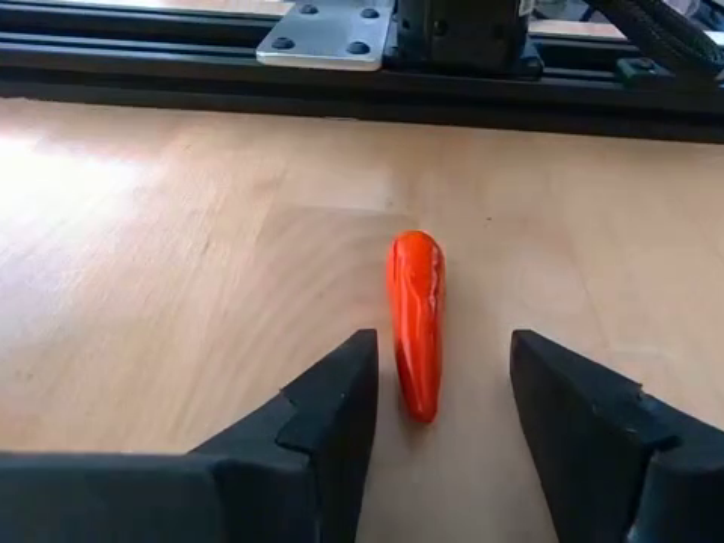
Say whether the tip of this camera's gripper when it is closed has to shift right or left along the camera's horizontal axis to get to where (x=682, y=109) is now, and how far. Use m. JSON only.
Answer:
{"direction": "right", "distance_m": 0.104}

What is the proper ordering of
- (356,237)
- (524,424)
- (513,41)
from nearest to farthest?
(524,424) < (356,237) < (513,41)

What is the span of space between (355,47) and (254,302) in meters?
0.122

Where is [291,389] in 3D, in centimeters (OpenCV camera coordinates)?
(-1.1, 1.9, 7.8)

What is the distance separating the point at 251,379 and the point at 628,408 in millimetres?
66

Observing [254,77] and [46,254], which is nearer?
[46,254]

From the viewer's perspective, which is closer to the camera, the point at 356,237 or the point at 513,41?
the point at 356,237

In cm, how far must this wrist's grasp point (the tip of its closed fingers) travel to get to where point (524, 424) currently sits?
2.1

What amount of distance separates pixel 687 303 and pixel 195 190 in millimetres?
128

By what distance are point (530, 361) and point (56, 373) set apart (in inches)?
3.62

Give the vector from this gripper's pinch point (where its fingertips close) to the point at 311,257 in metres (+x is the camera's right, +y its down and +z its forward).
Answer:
(-0.031, -0.024, 0.009)

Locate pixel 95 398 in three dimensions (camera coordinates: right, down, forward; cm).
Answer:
(-4.9, 2.3, 9.3)

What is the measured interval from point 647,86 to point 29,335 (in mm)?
206

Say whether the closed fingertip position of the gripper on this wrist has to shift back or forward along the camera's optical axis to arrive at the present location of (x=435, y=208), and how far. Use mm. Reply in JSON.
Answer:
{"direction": "forward", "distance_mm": 24}

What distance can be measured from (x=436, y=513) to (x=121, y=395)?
0.200 feet

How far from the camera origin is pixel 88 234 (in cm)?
12.2

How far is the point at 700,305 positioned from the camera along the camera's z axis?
0.356ft

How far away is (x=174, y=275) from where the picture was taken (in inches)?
4.44

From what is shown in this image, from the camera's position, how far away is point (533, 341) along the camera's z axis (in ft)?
0.317

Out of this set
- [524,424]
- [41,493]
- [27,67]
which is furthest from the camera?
[27,67]

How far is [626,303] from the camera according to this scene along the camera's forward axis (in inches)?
4.28

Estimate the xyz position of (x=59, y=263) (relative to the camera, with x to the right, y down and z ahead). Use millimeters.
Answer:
(-68, -2, 115)

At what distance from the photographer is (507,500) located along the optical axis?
0.267ft

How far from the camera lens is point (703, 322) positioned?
105mm

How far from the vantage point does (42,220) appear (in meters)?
0.126

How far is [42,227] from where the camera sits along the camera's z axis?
0.124 m

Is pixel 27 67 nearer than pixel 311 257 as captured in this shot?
No
